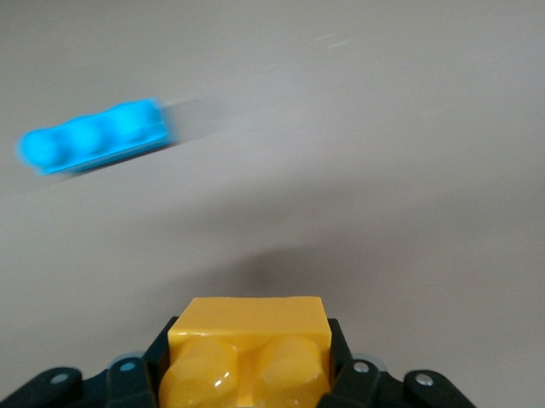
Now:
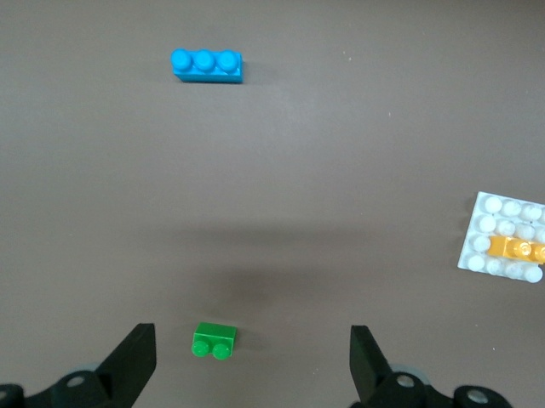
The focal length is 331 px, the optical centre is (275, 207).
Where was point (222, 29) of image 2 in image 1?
[109, 66]
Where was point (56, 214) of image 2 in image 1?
out of view
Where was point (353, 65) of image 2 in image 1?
[348, 53]
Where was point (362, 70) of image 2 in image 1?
[365, 57]
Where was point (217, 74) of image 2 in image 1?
[120, 149]
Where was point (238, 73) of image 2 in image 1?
[156, 135]
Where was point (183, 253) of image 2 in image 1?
out of view
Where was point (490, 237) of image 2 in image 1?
out of view
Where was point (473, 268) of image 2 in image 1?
out of view
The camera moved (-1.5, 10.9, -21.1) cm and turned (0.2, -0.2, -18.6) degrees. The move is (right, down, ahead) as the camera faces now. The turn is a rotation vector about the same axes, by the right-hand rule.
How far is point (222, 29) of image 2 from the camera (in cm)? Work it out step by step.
Match in image 1: (109, 66)
Lens distortion: small
With the camera's turn undone = (109, 66) rotated by (-0.2, 0.2, 18.6) degrees = (164, 22)
Shift in x = 164 - 222 = -58 px
Pixels from centre = 164 - 275 = -111 px
Depth = (focal length * move right - pixels from centre * move ahead) / shift = (331 * (-1.5) - (-111) * (-21.1)) / (-58) = (-496.5 - 2342.1) / (-58) = -2838.6 / (-58) = 48.9 cm
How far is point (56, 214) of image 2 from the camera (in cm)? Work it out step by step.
Match in image 1: out of view, so can't triangulate
Depth ~ 52.3 cm
